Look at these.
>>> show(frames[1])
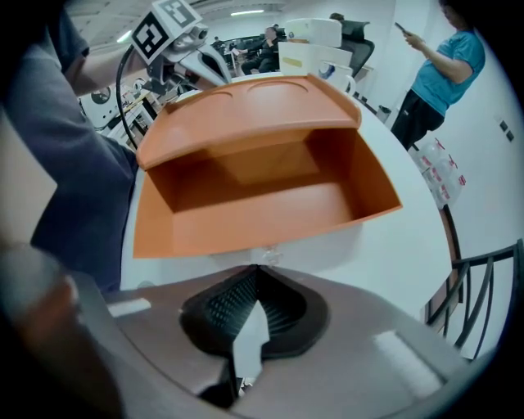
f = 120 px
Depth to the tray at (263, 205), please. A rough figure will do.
15 centimeters.

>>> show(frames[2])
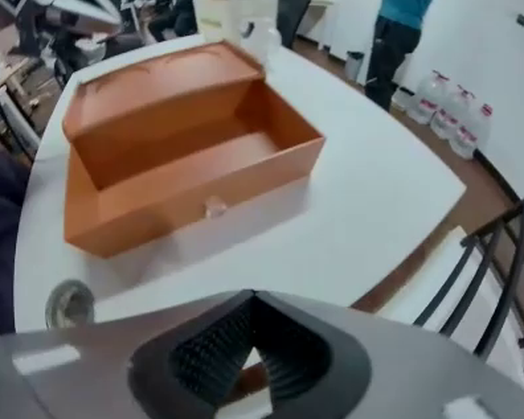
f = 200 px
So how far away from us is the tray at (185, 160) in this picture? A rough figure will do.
24 centimeters.

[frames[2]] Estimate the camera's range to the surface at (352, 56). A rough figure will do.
162 centimeters.

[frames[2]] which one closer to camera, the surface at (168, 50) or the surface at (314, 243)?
The surface at (314, 243).

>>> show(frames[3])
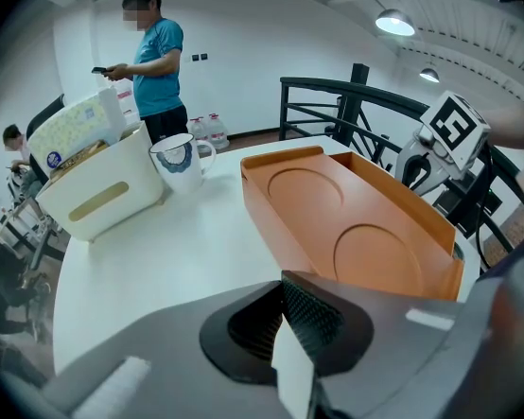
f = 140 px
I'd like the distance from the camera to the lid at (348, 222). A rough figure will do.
12 centimeters.

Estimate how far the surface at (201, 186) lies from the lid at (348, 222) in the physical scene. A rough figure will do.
26 centimeters.

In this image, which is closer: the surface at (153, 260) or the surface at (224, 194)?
The surface at (153, 260).

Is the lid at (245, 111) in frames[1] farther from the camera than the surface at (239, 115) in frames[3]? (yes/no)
No.

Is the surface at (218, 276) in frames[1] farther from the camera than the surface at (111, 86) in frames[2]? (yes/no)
No.

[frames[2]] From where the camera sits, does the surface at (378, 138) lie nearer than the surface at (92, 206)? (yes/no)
No.

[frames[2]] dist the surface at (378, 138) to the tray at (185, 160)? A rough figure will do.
29 centimeters.

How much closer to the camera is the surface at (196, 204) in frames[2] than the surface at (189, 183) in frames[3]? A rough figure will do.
6 centimeters.

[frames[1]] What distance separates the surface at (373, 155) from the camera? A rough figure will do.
9 centimeters.

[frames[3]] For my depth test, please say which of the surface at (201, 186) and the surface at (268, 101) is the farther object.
The surface at (268, 101).

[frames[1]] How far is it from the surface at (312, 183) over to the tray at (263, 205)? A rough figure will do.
7 centimeters.

